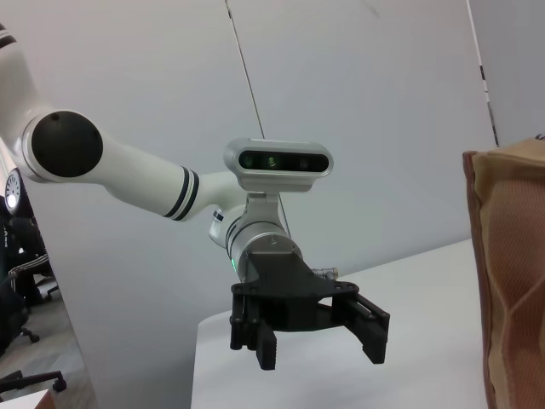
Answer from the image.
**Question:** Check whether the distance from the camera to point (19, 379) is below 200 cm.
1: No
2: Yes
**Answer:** 1

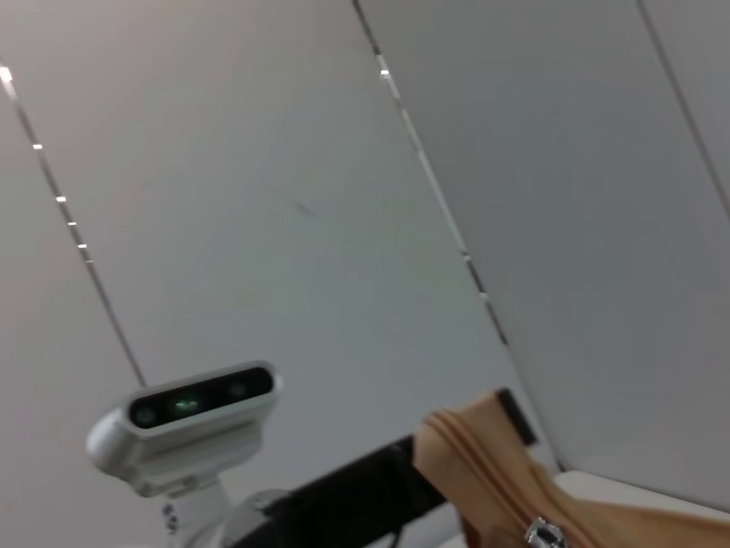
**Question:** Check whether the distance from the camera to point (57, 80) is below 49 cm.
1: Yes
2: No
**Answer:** 2

